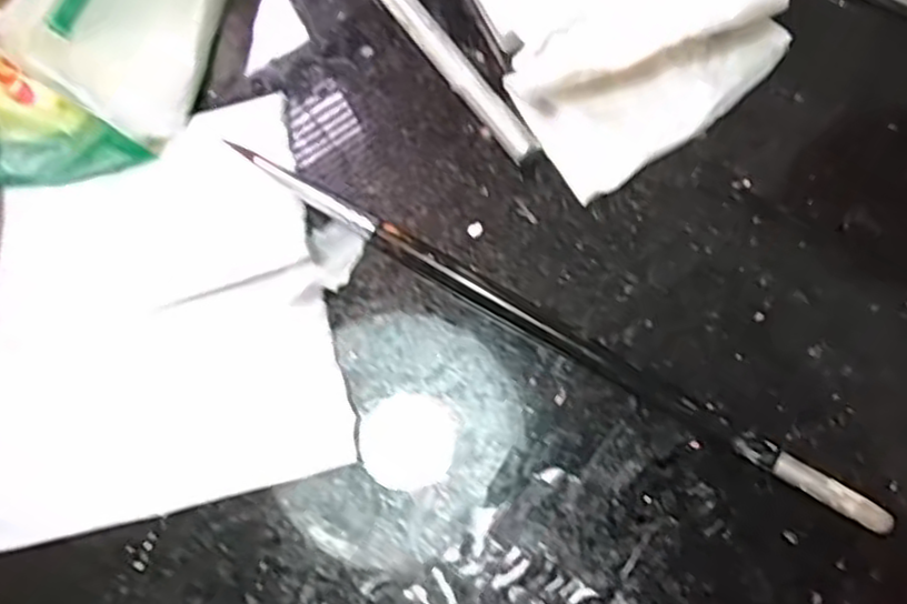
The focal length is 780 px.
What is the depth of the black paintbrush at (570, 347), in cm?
19.3
